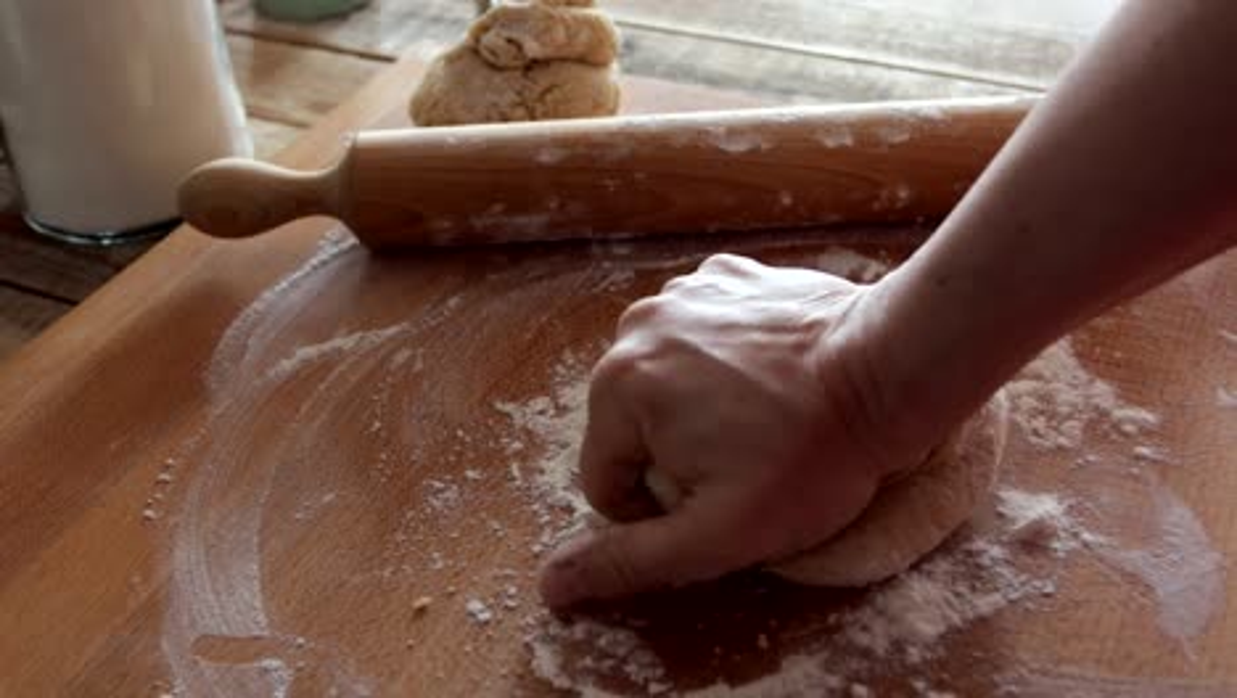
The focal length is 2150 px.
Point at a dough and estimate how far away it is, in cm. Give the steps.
Position in the image: (899, 508)
Opposite edges: (770, 567), (997, 466)
Span in the image = √((997 - 770)² + (567 - 466)²) = 248 px
Real span ≈ 8.4 cm
Depth = focal length · real span / span in the image = 2150 · 8.4 / 248 = 72.8 cm
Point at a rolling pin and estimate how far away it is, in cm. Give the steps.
Position in the image: (625, 178)
Opposite edges: (181, 202), (1005, 138)
Span in the image = √((1005 - 181)² + (202 - 138)²) = 826 px
Real span ≈ 34.2 cm
Depth = focal length · real span / span in the image = 2150 · 34.2 / 826 = 89.0 cm
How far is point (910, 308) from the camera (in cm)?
65.4
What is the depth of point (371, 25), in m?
1.190
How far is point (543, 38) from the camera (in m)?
0.935
